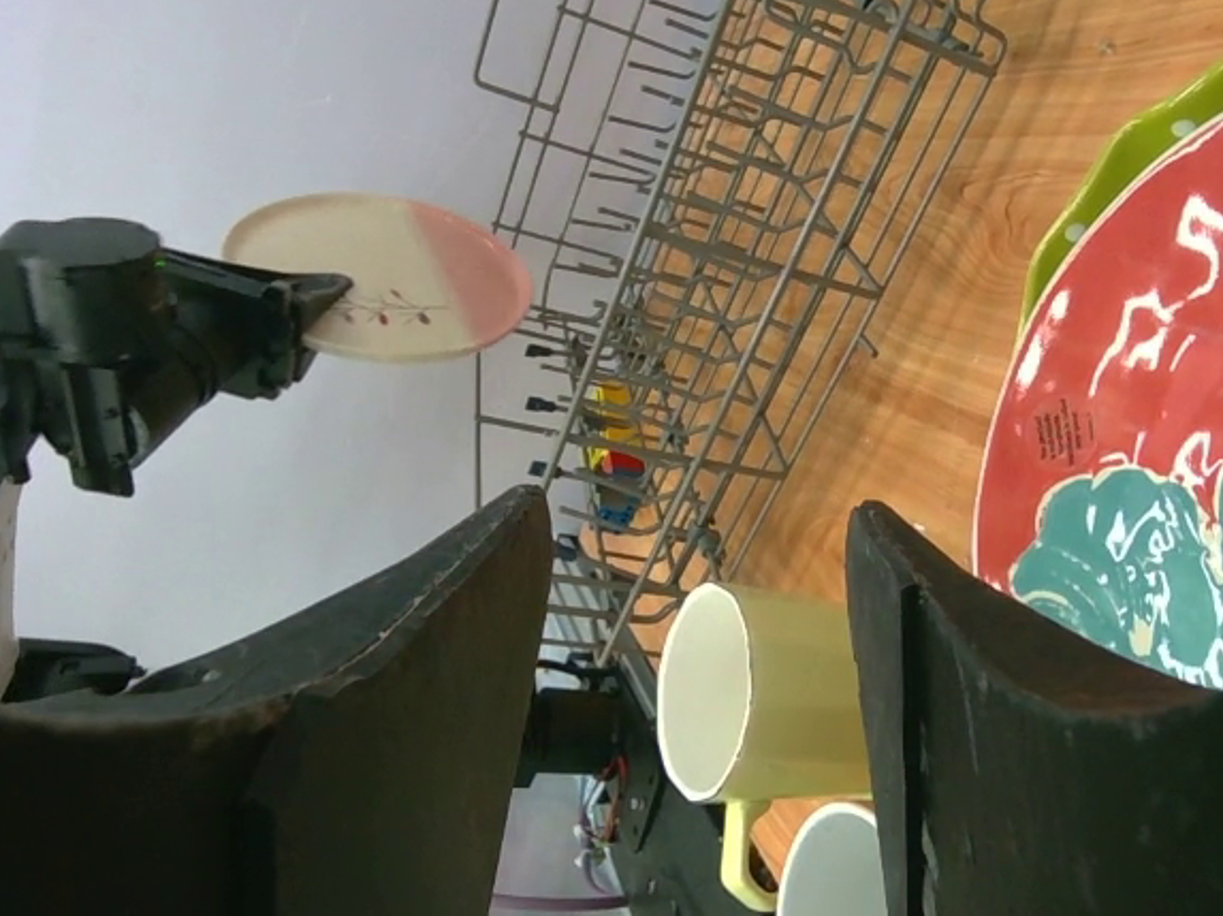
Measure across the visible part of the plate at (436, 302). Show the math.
Physical size ~ 20.5 cm
Edge pixels: (225, 256), (530, 300)
Size in the image = sqrt((530 - 225)**2 + (300 - 256)**2) = 308 px
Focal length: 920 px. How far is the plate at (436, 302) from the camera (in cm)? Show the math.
Depth = focal length * physical size / size in the image = 920 * 20.5 / 308 = 61.2 cm
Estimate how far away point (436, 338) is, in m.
0.620
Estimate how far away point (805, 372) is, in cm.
57.0
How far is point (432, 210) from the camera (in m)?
0.718
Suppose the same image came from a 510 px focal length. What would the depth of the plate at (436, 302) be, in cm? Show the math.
Depth = focal length * physical size / size in the image = 510 * 20.5 / 308 = 33.9 cm
